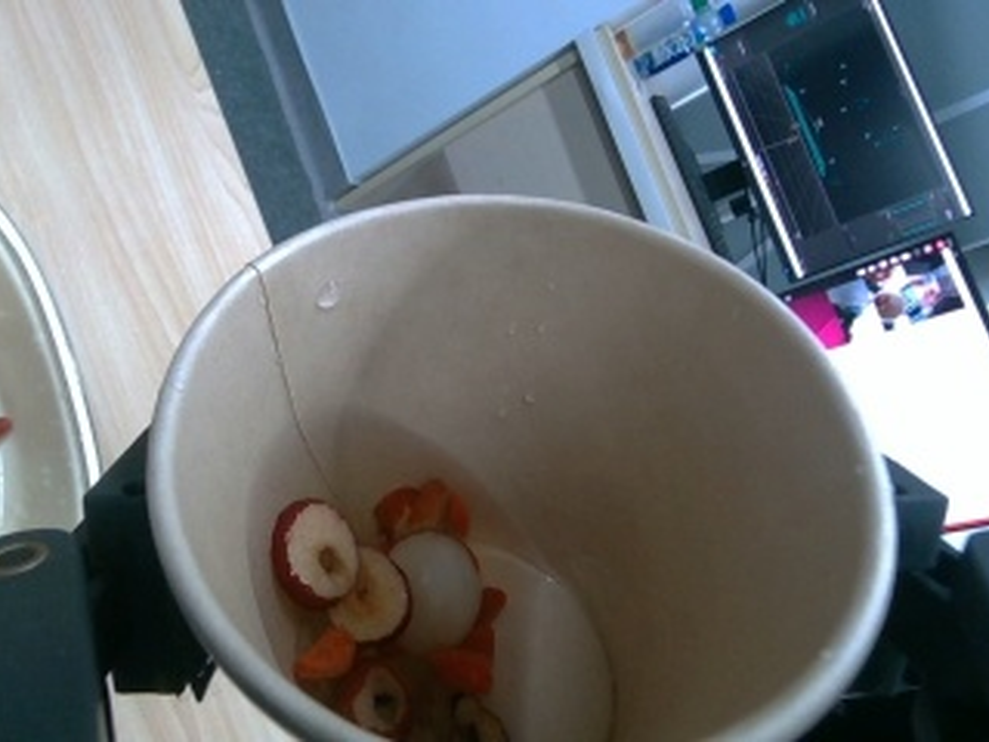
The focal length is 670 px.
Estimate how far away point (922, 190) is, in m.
1.39
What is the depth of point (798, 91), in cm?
147.3
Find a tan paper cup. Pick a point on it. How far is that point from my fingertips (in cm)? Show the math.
Where the fingertips would meet: at (474, 410), depth ≈ 11.2 cm
Tan paper cup: at (502, 347), depth ≈ 11.2 cm
Forward = object depth - fingertip depth = 11.2 - 11.2 = 0.0 cm
Right of the fingertips ≈ 0.5 cm
Down from the fingertips ≈ -1.0 cm
Distance = √(forward² + right² + down²) = √(0.0² + 0.5² + (-1.0)²) = 1.1 cm
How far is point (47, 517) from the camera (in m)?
0.17
